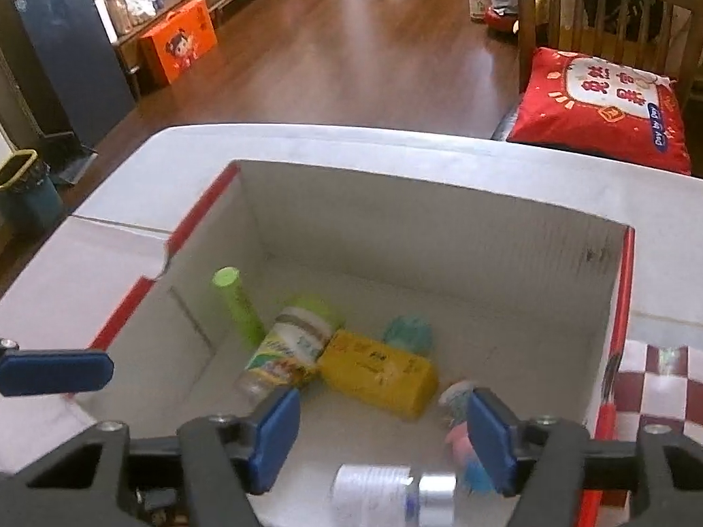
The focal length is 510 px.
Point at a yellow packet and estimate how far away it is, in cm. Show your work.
Pixel: (380, 373)
Endpoints: (366, 403), (388, 345)
Size in the image = √((388 - 366)² + (403 - 345)²) = 62 px
Real size ≈ 4.1 cm
Depth = focal length × real size / size in the image = 510 × 4.1 / 62 = 33.7 cm
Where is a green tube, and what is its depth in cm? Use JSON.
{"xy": [238, 295], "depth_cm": 32.2}
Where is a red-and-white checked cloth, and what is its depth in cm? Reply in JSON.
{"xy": [696, 394], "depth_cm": 29.2}
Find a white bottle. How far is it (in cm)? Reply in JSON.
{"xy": [393, 499], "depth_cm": 25.4}
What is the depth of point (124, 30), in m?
2.112
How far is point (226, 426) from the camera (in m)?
0.094
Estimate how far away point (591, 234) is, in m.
0.284
